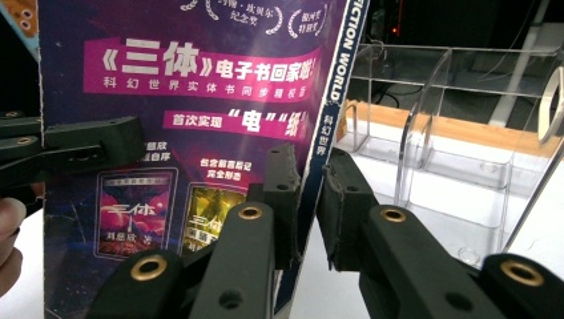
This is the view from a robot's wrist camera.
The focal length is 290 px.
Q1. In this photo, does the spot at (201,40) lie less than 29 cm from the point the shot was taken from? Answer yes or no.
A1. yes

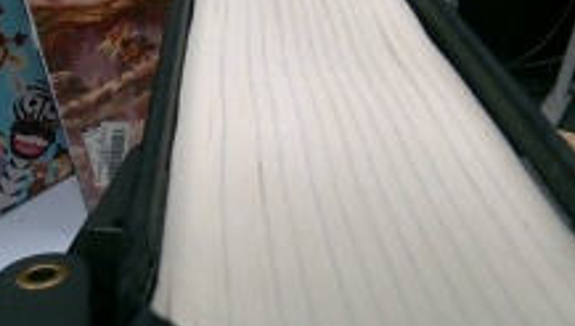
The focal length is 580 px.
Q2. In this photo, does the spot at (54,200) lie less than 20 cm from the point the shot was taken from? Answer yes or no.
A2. no

